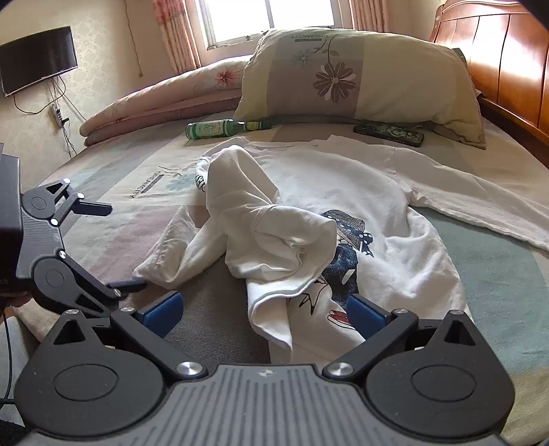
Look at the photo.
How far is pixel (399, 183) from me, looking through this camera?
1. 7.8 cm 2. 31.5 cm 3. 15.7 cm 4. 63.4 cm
2. 31.5 cm
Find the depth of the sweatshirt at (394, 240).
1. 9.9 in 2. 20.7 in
1. 9.9 in
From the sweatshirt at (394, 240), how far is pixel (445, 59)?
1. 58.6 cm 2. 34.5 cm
1. 58.6 cm
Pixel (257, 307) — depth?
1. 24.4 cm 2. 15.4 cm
2. 15.4 cm
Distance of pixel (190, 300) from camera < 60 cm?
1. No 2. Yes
2. Yes
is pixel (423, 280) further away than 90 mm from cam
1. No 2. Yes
2. Yes
